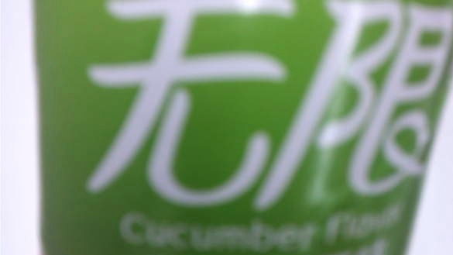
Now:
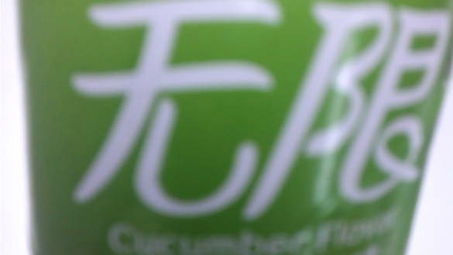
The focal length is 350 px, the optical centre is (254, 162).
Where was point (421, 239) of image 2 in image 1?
out of view
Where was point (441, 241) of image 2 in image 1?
out of view
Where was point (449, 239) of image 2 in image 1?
out of view
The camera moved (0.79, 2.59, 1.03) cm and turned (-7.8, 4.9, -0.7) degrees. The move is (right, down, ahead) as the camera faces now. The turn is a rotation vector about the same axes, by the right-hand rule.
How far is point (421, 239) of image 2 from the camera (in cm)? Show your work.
Match in image 1: out of view, so can't triangulate
Depth ~ 23.5 cm
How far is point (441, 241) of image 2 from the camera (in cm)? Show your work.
Match in image 1: out of view, so can't triangulate
Depth ~ 23.5 cm
